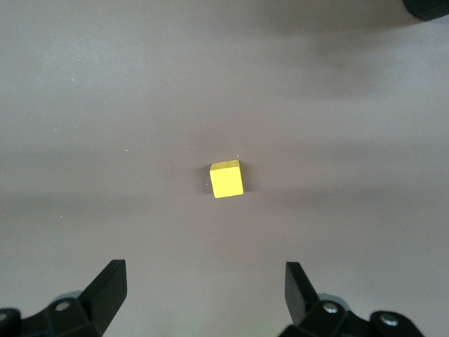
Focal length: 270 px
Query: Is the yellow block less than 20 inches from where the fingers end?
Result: yes
